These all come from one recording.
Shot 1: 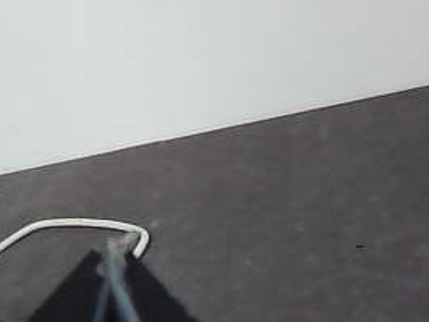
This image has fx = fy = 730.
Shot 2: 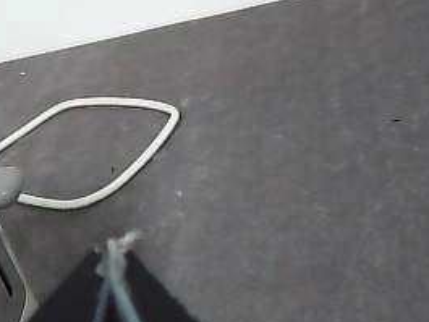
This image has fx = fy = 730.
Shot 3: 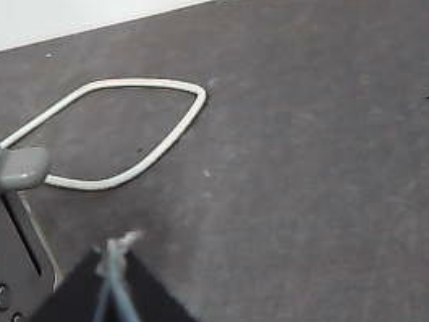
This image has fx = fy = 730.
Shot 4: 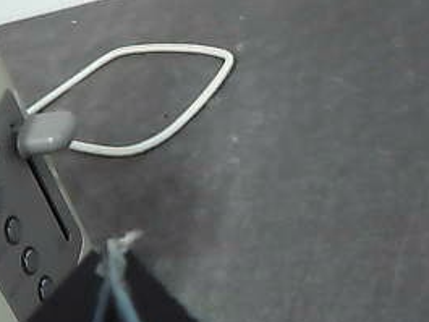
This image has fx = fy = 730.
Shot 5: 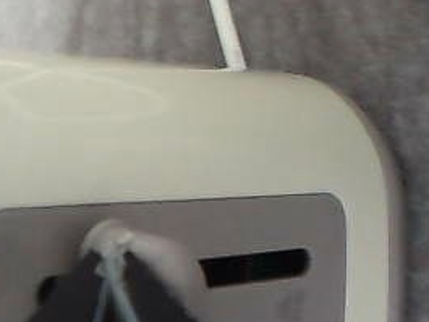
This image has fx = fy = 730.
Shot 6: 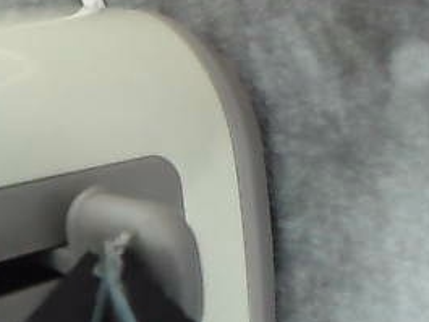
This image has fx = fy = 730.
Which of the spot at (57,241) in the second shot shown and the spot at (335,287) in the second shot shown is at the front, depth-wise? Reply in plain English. The closer one is the spot at (335,287) in the second shot shown.
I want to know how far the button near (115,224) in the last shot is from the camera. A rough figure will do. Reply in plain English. Close to 14cm.
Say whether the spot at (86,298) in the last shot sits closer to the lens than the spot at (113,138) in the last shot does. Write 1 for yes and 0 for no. 1
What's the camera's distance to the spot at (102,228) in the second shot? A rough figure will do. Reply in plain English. Somewhere near 53cm.
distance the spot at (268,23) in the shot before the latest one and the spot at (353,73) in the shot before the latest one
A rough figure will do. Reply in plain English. approx 4cm
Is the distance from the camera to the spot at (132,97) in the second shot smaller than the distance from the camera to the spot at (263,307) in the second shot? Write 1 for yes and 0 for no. 0
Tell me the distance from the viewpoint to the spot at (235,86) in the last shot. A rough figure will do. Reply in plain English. The spot at (235,86) in the last shot sits about 19cm away.
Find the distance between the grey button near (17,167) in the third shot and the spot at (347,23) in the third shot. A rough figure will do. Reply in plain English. Just about 41cm.
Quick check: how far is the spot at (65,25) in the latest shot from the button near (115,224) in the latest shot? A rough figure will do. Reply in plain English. Just about 6cm.
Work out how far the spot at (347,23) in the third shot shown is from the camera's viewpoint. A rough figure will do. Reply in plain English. Estimated at 68cm.
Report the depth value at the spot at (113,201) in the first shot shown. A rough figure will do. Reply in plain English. It's 74cm away.
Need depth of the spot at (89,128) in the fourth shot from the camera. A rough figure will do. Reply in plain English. Roughly 61cm from the viewpoint.
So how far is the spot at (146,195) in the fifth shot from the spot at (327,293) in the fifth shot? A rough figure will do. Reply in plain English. I'd say 7cm.
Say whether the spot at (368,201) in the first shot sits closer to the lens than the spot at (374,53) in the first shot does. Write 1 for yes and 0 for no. 1
